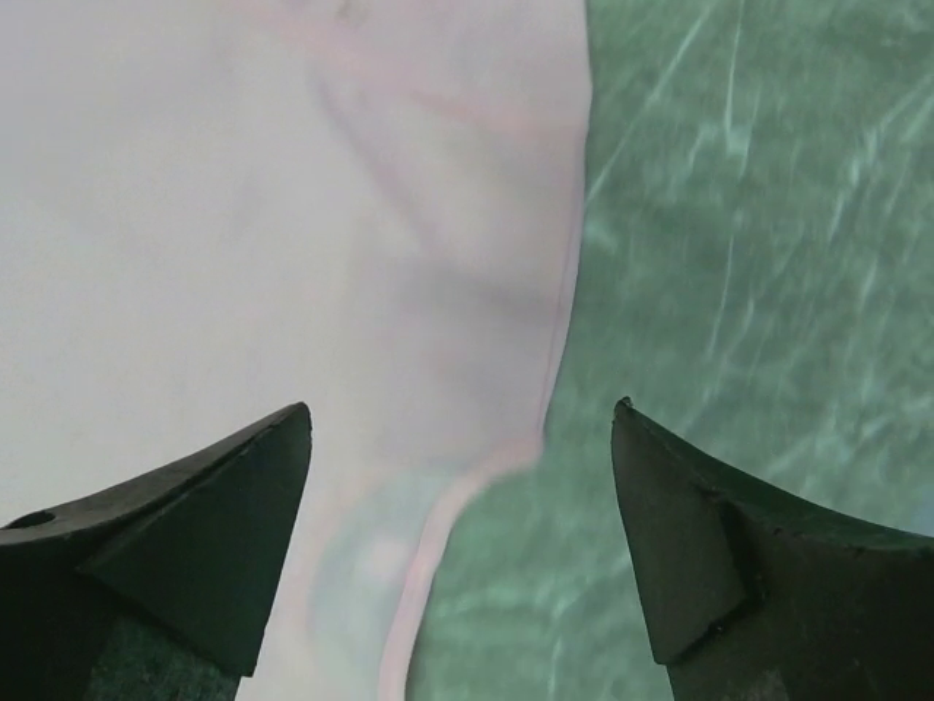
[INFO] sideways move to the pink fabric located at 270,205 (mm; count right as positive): -72
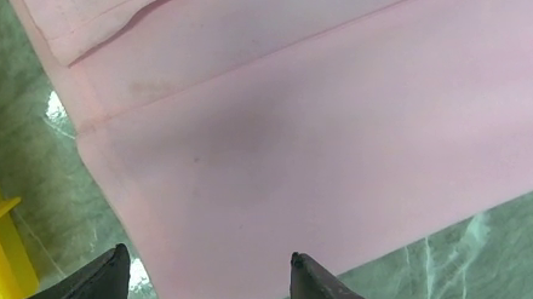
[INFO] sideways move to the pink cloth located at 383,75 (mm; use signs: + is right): +77
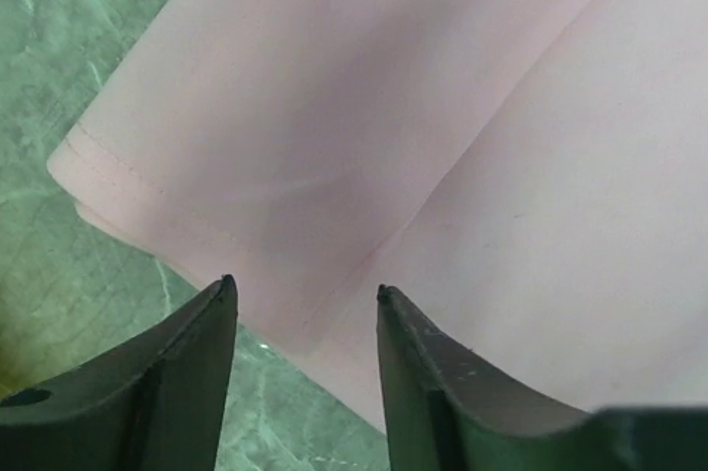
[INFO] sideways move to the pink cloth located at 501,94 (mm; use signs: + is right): +59
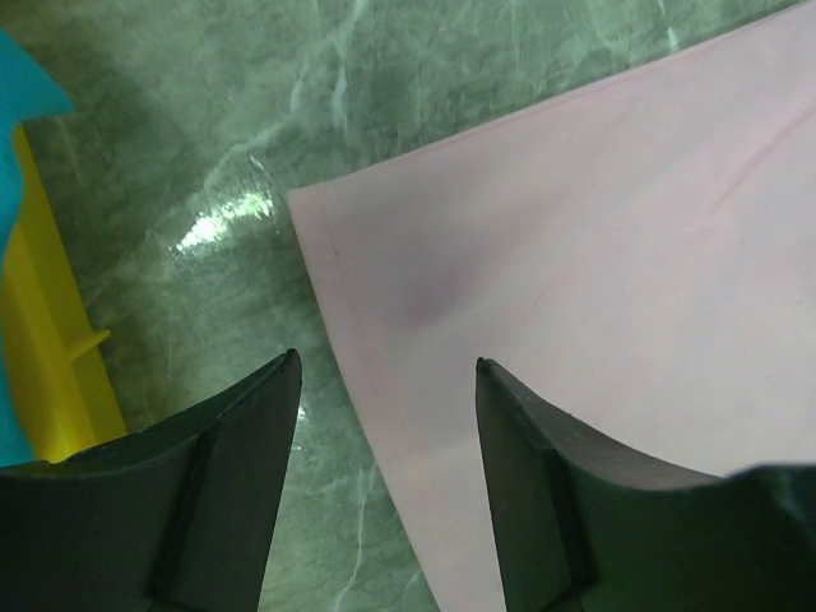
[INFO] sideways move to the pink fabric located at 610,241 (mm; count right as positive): +95
